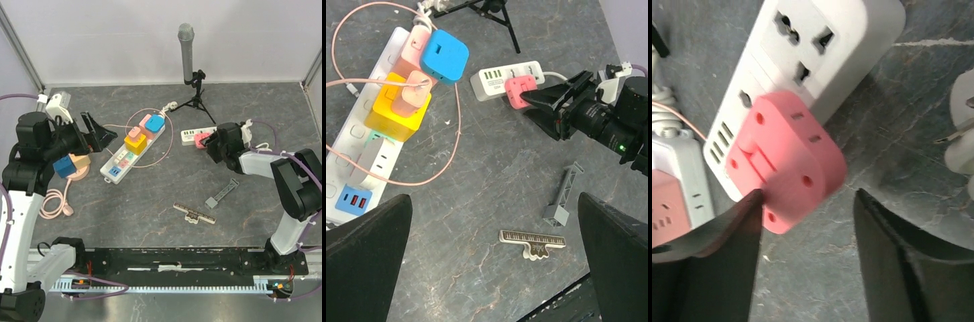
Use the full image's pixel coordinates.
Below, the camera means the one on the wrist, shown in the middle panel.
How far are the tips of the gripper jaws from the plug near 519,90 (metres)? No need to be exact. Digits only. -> 0.41
